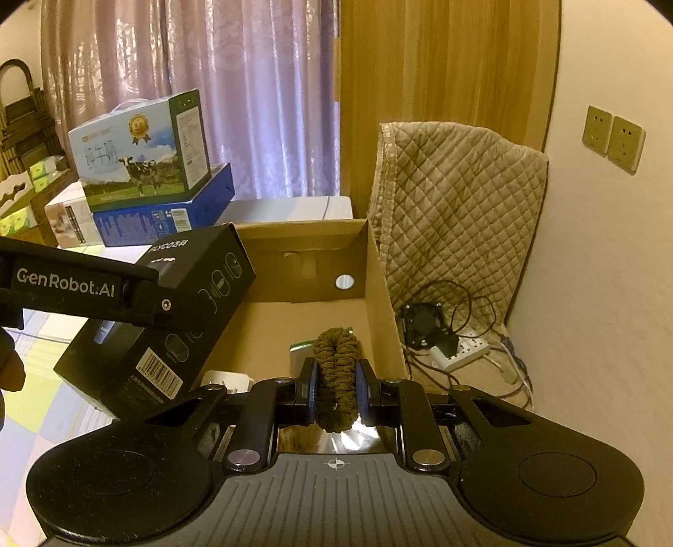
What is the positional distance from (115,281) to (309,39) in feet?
4.52

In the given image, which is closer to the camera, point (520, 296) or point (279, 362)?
point (279, 362)

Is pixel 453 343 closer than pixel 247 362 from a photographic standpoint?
No

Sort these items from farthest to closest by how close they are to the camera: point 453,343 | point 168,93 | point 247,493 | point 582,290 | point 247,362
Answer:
point 168,93 → point 453,343 → point 582,290 → point 247,362 → point 247,493

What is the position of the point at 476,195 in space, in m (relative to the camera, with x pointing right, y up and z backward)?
(0.307, 0.208, -0.618)

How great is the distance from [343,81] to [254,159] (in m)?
1.00

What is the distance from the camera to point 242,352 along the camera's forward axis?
375mm

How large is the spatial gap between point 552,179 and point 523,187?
83mm

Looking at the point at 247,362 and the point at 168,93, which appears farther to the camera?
the point at 168,93

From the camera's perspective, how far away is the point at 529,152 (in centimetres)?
55.6

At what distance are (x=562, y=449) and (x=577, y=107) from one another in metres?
0.71

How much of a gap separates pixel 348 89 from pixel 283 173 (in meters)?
0.96

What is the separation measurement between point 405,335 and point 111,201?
2.404 ft

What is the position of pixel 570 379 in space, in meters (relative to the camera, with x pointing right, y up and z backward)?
(0.490, -0.185, -0.508)

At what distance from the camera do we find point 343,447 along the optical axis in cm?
23.1

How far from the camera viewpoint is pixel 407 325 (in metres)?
0.76

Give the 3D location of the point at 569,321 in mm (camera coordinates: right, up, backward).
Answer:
(492, -63, -529)

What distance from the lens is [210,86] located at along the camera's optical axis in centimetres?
116.1

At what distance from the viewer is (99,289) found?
0.297ft

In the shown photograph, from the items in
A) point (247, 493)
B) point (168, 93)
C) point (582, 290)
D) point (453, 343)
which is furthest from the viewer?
point (168, 93)

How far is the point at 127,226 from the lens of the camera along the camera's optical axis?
0.54 m

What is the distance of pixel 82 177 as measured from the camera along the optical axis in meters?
0.46

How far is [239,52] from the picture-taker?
107.3 centimetres
